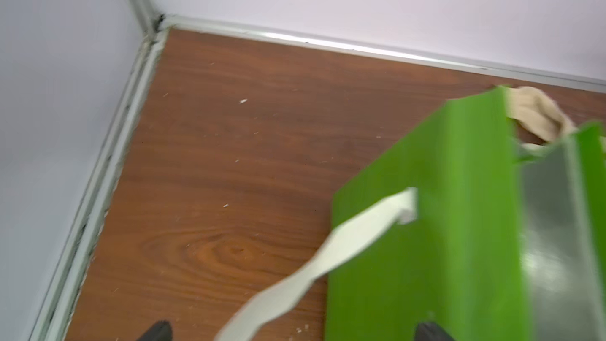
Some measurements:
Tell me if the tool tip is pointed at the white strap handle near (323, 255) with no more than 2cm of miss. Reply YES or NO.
NO
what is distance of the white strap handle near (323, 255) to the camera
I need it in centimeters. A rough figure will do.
Roughly 16cm from the viewpoint.
